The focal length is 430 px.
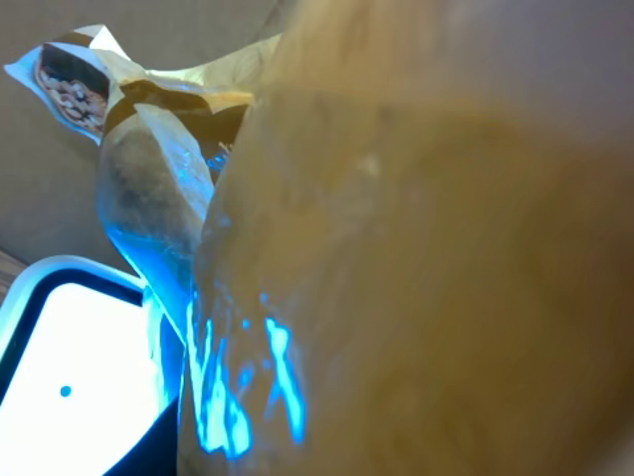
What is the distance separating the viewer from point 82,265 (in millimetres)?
175

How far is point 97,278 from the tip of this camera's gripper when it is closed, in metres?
0.122

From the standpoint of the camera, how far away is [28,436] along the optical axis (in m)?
0.144

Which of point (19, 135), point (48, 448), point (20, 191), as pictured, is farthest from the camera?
point (20, 191)

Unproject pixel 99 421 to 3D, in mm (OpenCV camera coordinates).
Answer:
(-85, 72, 161)

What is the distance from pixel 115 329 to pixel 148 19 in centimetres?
13.1

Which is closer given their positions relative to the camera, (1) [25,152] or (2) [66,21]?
(2) [66,21]

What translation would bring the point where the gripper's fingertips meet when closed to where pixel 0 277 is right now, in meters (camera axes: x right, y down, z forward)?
(-0.179, -0.011, 0.142)

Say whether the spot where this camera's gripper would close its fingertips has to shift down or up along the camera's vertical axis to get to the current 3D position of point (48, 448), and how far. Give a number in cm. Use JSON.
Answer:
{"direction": "down", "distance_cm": 4.2}

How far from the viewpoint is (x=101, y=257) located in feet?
0.816

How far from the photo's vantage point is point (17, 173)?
8.70 inches

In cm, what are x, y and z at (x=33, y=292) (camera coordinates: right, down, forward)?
(-11.1, 2.2, 15.9)

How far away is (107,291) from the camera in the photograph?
17.9 cm

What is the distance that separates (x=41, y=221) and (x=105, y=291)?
0.322ft

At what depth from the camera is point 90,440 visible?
157mm

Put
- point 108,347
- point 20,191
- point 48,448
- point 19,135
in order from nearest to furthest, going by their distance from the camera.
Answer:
1. point 48,448
2. point 108,347
3. point 19,135
4. point 20,191

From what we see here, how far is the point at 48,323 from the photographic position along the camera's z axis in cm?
15.9

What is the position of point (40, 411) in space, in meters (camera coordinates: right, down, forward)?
(-0.102, 0.064, 0.149)

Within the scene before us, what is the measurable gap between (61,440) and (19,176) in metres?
0.148

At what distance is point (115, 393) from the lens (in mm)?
167

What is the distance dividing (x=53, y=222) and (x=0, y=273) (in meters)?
0.044

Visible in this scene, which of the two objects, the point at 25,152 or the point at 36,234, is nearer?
the point at 25,152

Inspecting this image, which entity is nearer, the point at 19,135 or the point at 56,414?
the point at 56,414

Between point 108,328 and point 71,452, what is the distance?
48 millimetres

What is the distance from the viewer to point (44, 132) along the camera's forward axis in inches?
8.08
